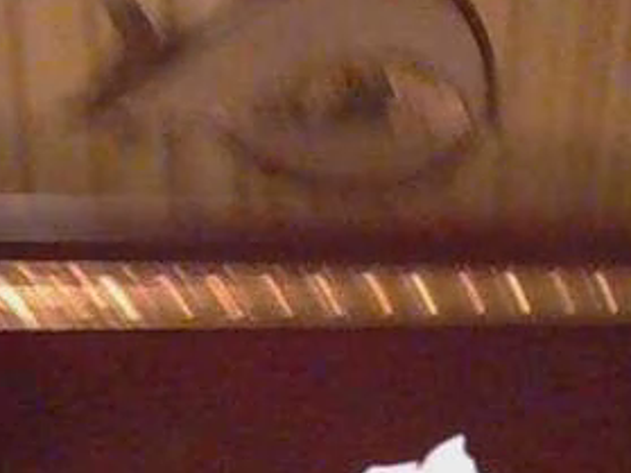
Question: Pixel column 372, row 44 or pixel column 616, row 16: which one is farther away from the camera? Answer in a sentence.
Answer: Pixel column 616, row 16 is deeper.

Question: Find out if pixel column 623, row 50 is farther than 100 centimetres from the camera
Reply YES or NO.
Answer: YES.

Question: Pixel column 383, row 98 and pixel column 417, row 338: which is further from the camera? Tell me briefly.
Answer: Pixel column 383, row 98, by depth.

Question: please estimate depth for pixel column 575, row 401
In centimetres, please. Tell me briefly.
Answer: Roughly 41 centimetres.

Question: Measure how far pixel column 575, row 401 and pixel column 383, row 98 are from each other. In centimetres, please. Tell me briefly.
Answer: Roughly 133 centimetres in a straight line.

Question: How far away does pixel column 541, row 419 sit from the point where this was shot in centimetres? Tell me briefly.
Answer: 41 centimetres.

